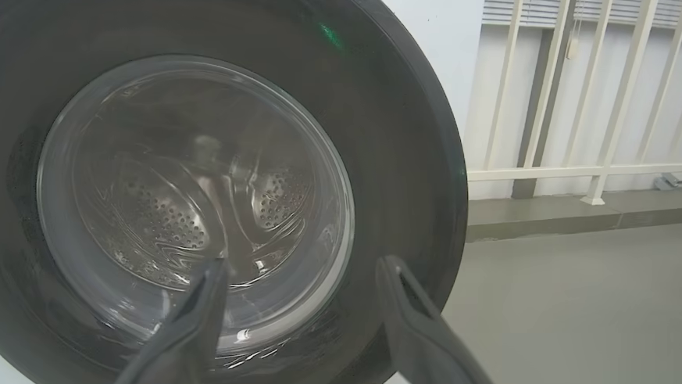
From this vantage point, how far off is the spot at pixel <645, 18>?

1.56 m

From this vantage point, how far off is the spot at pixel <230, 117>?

0.38 m

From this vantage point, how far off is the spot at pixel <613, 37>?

1.62 m

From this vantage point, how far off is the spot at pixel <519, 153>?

1.75 m

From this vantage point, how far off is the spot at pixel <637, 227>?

1.62 m

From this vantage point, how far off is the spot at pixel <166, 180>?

0.41 m

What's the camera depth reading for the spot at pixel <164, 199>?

0.41 m

